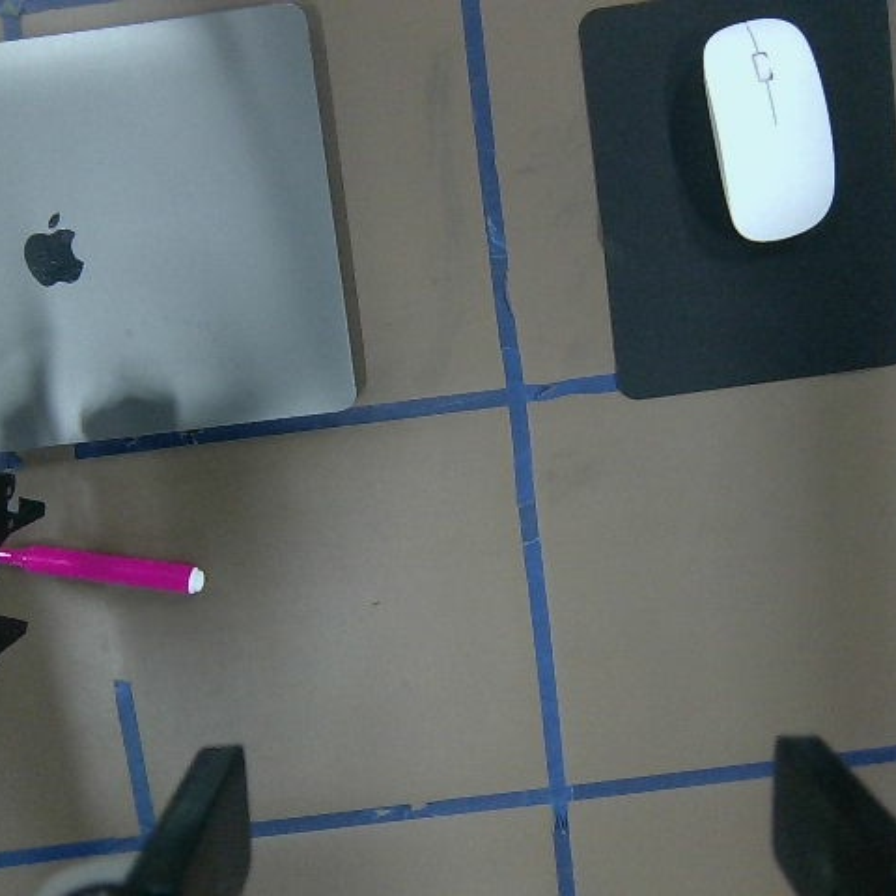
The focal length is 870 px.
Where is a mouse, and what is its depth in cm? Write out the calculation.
Location: (766, 98)
Opposite edges: (713, 139), (829, 118)
Span in pixels = √((829 − 713)² + (139 − 118)²) = 118 px
Real span ≈ 6.1 cm
Depth = focal length × real span ÷ span in pixels = 870 × 6.1 ÷ 118 = 45.0 cm
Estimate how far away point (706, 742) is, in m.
0.517
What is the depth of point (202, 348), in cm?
47.8
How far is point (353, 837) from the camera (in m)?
0.524
